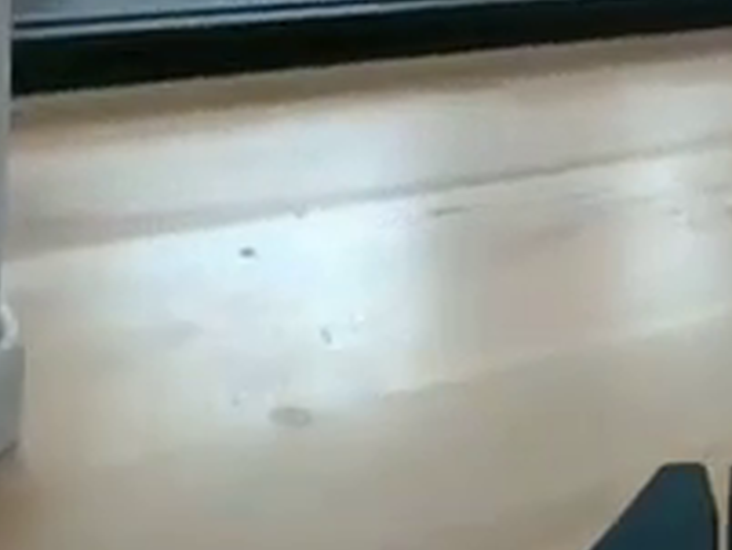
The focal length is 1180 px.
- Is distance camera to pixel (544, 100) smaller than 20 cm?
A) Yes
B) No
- B
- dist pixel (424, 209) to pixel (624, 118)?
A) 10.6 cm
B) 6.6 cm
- A
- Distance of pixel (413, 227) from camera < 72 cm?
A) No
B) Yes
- B
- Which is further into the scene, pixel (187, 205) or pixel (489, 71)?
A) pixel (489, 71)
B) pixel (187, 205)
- A
